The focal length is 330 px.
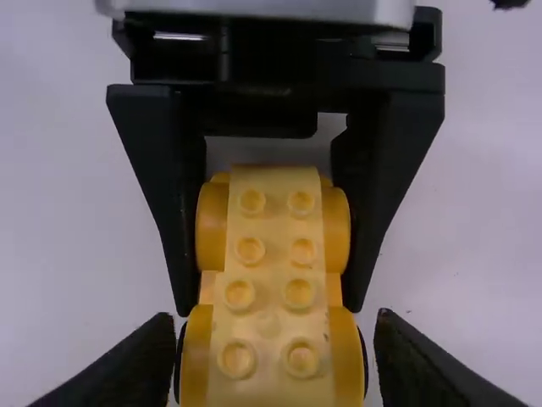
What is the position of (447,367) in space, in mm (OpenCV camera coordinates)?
(33, 30, 62)

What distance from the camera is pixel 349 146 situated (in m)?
0.134

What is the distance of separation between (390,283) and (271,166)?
0.246 feet

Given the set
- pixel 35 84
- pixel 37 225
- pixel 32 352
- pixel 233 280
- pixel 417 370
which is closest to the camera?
pixel 417 370

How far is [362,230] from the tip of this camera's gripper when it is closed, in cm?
4.5

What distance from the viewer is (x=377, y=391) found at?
12.7 centimetres

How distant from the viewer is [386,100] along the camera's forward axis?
3.89 inches

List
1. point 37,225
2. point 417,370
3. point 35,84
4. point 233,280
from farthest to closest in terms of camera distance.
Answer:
point 35,84
point 37,225
point 233,280
point 417,370

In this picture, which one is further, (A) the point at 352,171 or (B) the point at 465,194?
(B) the point at 465,194

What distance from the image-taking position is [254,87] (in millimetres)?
97

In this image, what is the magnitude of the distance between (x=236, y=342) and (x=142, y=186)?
5.5 centimetres

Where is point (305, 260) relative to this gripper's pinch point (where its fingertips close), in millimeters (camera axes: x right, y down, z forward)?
(9, -19, 7)

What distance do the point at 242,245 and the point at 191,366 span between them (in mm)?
36

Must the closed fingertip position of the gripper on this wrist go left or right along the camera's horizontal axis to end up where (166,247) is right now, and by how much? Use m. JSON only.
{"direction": "left", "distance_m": 0.036}

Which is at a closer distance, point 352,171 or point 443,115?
point 443,115

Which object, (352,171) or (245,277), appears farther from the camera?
(352,171)

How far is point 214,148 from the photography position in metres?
0.168

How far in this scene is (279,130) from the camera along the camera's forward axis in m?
0.148

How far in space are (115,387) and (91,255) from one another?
96 millimetres

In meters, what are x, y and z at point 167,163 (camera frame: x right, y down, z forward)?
(-0.032, -0.013, 0.101)

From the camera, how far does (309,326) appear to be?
3.66 inches

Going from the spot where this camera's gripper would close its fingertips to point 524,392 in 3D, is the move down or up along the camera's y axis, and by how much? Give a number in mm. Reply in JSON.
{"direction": "down", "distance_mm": 37}

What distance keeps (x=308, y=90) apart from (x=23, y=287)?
13.8 centimetres

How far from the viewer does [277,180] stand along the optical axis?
11.4cm

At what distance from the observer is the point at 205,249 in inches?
4.25

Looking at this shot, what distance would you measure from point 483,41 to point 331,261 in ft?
0.659

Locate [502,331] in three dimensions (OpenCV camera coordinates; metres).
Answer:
(0.097, 0.052, 0.138)
